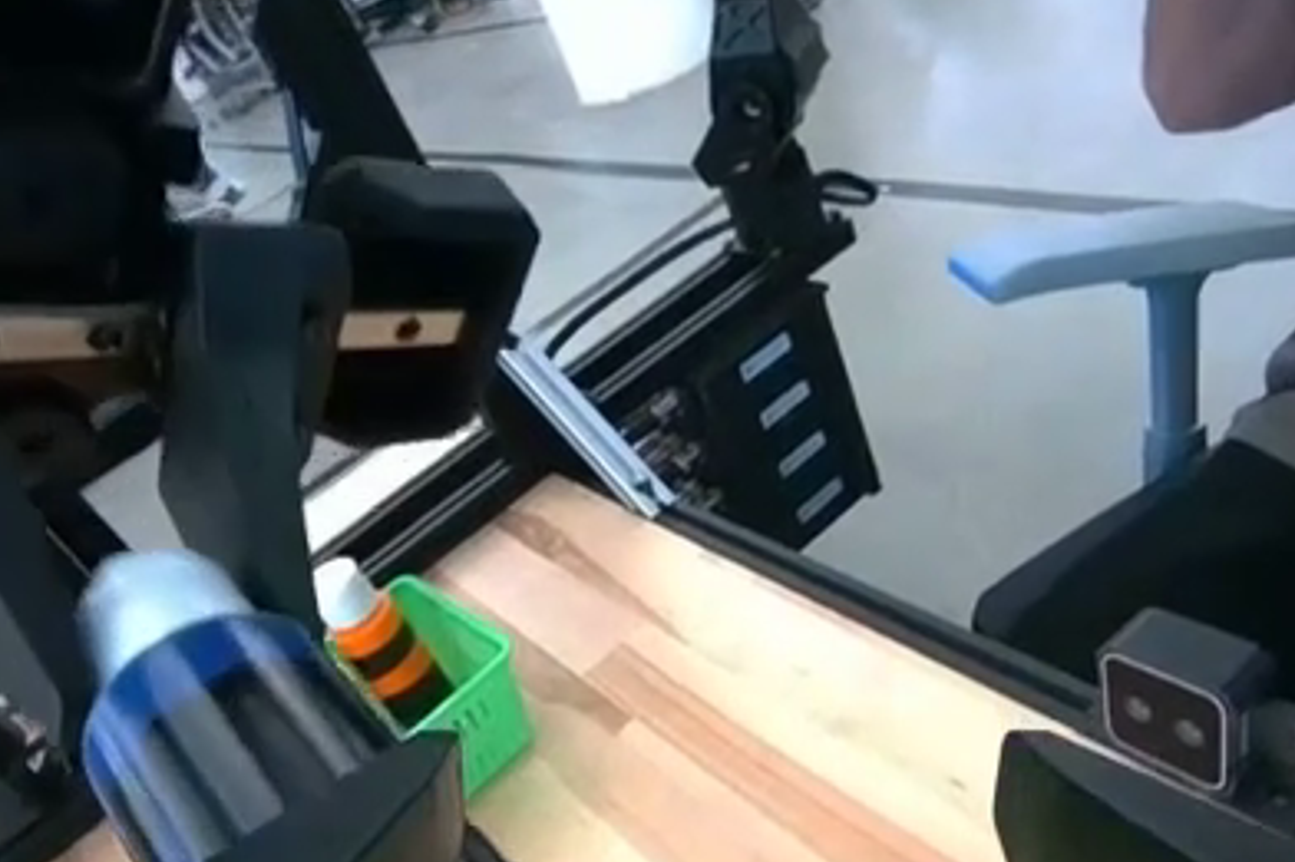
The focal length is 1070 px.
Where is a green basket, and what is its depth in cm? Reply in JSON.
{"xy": [483, 711], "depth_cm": 46.3}
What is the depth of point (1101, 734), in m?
0.381
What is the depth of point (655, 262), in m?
0.812
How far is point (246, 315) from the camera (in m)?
0.178
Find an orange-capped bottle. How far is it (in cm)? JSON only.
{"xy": [381, 645], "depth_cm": 49.6}
